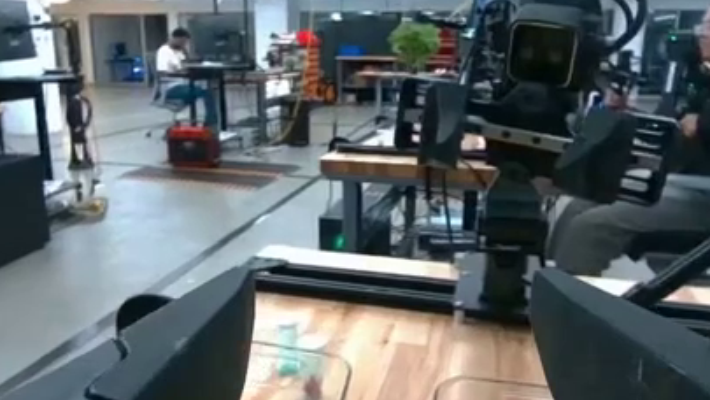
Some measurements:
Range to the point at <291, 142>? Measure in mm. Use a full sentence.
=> The distance from the camera to the point at <291, 142> is 5569 mm.
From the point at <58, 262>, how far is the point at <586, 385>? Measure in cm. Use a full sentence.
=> In the real scene, the point at <58, 262> and the point at <586, 385> are separated by 341.2 cm, point to point.
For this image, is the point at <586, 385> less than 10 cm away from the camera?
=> Yes.
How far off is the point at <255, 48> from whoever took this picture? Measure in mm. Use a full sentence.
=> Seen from the camera, the point at <255, 48> lies at a depth of 5114 mm.
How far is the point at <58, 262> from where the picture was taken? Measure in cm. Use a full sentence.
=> Relative to the camera, the point at <58, 262> sits at a depth of 306.0 cm.
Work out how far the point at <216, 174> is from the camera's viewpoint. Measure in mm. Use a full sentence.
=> The z-distance from the camera to the point at <216, 174> is 4844 mm.
